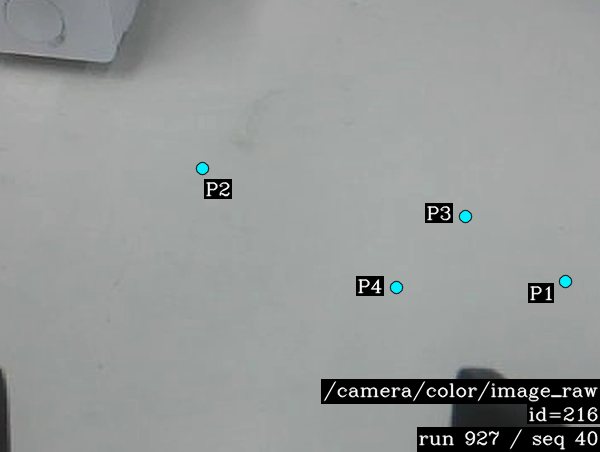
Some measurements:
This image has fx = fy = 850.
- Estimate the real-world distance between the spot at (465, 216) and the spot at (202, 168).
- approx. 150mm
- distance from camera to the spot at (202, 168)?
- approx. 485mm
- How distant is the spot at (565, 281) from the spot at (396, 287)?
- approx. 89mm
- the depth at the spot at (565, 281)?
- approx. 455mm
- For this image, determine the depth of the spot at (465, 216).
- approx. 478mm
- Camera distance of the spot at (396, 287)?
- approx. 442mm
